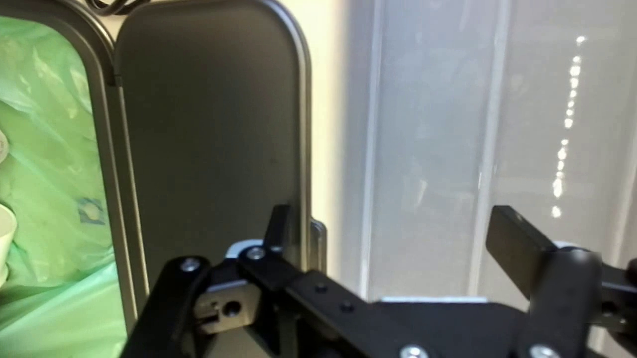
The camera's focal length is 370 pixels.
**Question:** From where this photo was taken, how far away is the point at x=342, y=315? Measure in inches. Leave out the unit.
**Answer:** 3.2

**Question:** When you look at this picture and think about how far things are from the camera, which would you say is nearer, the point at x=59, y=72 or the point at x=438, y=152?
**Answer:** point at x=59, y=72

**Question:** Looking at this photo, what's the depth of the point at x=165, y=294? Measure in inches. Leave out the unit.
**Answer:** 3.7

**Question:** How far does the camera sit from the point at x=457, y=85? Measure in inches. Leave out the unit.
**Answer:** 12.3

**Question:** So is the point at x=599, y=129 further from the camera than 16 inches, would you say? Return a boolean.
**Answer:** False

